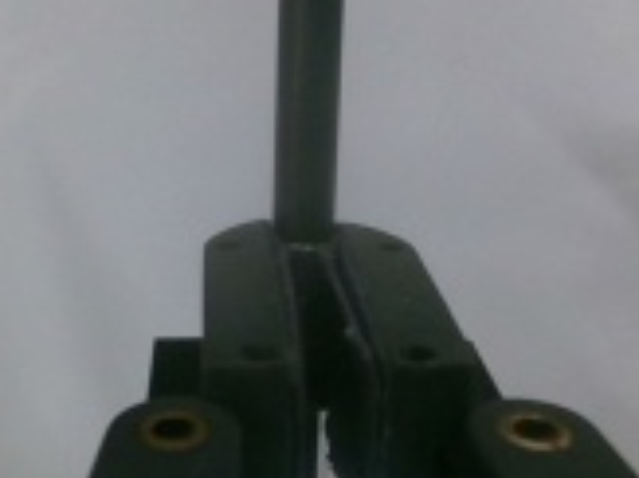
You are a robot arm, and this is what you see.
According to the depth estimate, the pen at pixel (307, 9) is 8.5 cm from the camera.
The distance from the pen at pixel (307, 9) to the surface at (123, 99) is 18.9 cm.
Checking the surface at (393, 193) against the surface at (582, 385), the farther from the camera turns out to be the surface at (393, 193).
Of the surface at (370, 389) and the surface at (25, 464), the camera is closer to the surface at (370, 389).
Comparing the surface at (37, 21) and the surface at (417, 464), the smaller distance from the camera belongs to the surface at (417, 464).
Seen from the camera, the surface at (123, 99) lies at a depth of 26.3 cm.
